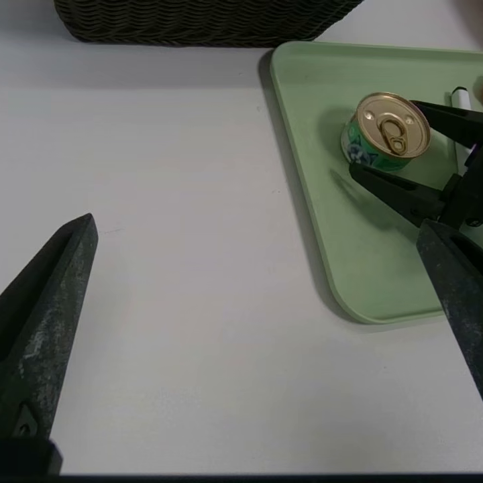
**Hey, how wide's the tin can? Tell me briefly.**
roughly 69 mm

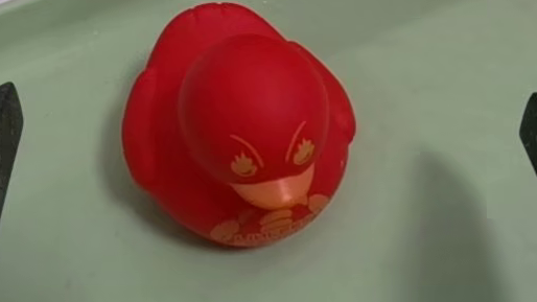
**Hey, how wide's the red rubber duck? Tell me briefly.**
roughly 46 mm

